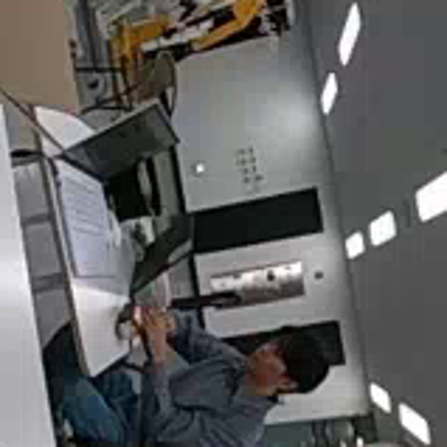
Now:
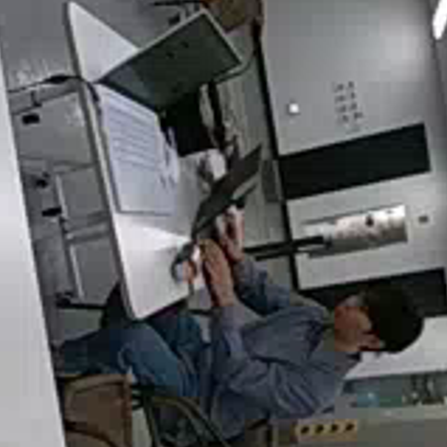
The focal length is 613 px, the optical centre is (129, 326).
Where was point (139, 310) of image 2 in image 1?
[92, 368]
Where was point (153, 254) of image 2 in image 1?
[101, 314]
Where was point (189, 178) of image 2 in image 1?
[126, 242]
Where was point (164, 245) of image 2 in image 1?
[109, 306]
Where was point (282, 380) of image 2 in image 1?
[206, 427]
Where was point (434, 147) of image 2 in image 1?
[326, 210]
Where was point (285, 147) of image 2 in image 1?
[192, 204]
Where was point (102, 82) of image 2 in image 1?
[60, 157]
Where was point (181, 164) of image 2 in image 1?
[121, 229]
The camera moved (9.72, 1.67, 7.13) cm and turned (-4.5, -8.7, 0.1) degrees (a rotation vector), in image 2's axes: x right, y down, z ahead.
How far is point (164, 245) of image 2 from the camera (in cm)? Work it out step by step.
In image 1: (109, 306)
Lens distortion: small
Without the rotation = (109, 306) rotated by (4.5, 8.7, -0.1) degrees = (203, 257)
Parallax in x = 203 - 164 = 39 px
Pixels from centre = 203 - 129 = 74 px
Depth = (focal length · move right - pixels from centre · move ahead) / parallax = (613 · 9.72 - 74 · 7.13) / 39 = (5958.36 - 527.62) / 39 = 5430.74 / 39 = 139.2 cm
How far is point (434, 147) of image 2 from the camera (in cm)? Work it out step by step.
In image 1: (326, 210)
Lens distortion: small
Without the rotation = (326, 210) rotated by (4.5, 8.7, -0.1) degrees = (440, 149)
Parallax in x = 440 - 434 = 6 px, too small to triangulate
Depth ≈ 753.1 cm
